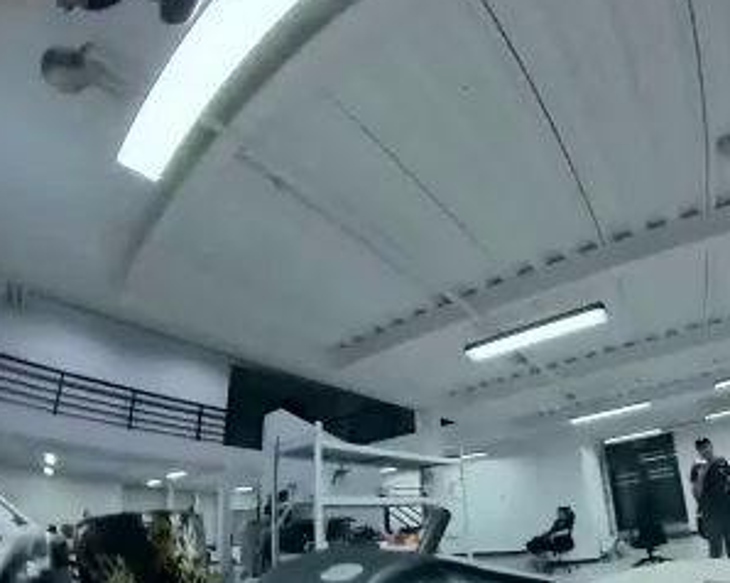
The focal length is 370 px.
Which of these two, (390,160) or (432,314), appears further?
(432,314)

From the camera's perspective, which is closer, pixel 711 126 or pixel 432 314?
pixel 711 126

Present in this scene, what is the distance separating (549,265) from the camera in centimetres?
229.6

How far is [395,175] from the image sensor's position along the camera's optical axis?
6.285ft

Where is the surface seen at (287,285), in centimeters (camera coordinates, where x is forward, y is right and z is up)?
(273.5, -52.8, 4.8)

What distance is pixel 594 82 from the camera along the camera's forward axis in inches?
52.31

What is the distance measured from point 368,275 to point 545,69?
1617mm

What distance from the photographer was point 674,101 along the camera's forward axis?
1263 millimetres

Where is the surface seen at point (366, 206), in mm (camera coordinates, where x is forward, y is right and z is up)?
(2117, -2, 451)

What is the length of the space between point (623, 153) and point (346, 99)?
1.278m

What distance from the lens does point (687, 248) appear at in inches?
66.02

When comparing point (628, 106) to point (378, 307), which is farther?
point (378, 307)

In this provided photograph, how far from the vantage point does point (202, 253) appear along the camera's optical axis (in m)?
2.470

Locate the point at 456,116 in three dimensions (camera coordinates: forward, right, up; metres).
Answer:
(1.610, 0.348, 0.773)

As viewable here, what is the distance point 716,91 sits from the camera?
3.765 feet

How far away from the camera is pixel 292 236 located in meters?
2.334

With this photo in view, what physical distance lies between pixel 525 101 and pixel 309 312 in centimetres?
210.7

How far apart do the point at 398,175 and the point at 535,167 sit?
2.198ft

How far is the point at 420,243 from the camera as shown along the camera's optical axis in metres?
2.320

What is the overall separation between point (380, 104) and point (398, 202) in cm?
56.5

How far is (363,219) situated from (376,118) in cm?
61.7
